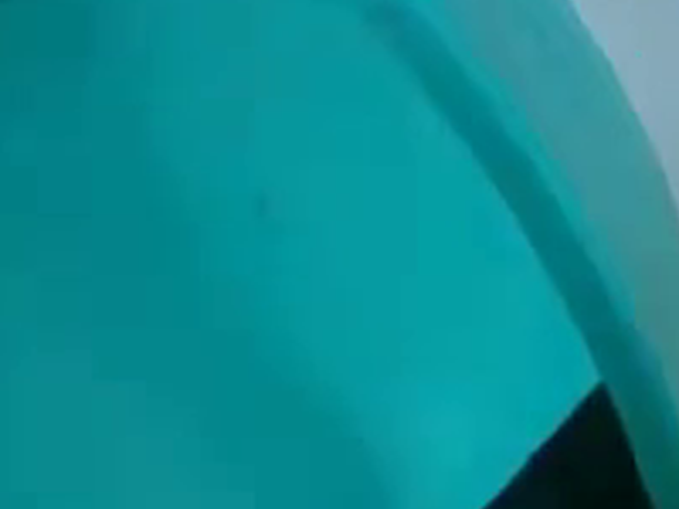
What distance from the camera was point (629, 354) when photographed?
0.067 m

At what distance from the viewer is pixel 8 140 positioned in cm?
14.1

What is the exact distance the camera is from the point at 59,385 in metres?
0.154

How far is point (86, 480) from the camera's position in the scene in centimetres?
15.6

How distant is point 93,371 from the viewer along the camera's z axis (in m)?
0.152
